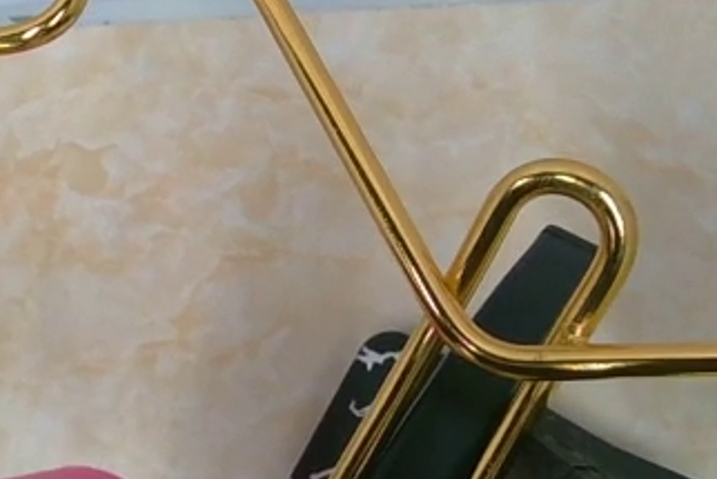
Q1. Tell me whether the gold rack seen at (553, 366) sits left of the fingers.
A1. No

